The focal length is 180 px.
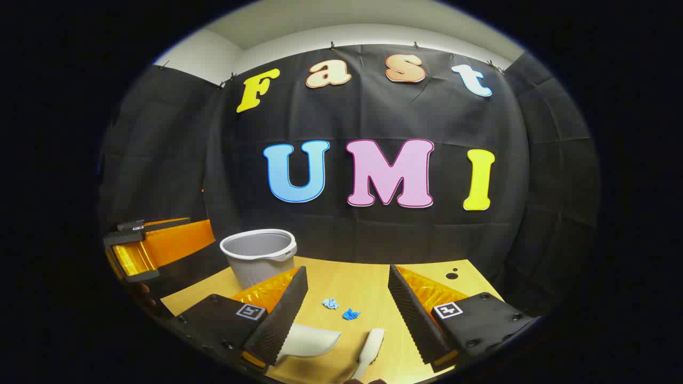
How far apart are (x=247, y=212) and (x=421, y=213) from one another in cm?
82.7

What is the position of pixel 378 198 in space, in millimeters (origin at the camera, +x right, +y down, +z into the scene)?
(137, 8, 642)

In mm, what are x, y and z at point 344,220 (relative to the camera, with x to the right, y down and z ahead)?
(7, 112, 687)

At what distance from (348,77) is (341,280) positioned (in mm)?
984

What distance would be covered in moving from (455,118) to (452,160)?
0.698ft

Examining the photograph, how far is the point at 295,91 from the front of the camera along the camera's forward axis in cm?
64.2

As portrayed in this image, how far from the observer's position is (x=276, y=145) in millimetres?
696

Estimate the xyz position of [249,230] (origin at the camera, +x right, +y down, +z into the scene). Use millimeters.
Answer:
(-496, 205, 797)

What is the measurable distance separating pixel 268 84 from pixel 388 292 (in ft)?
4.017

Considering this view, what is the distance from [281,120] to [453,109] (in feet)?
2.509

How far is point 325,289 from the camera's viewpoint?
1.722ft

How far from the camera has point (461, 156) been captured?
21.23 inches

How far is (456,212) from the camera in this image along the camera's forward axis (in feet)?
1.907

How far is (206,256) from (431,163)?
1.229 m

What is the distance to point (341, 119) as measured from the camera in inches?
24.53

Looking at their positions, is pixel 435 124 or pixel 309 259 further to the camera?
pixel 309 259

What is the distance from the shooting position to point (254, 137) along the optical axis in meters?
0.721

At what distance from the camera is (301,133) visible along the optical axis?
0.666 meters

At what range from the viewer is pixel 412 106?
554 millimetres
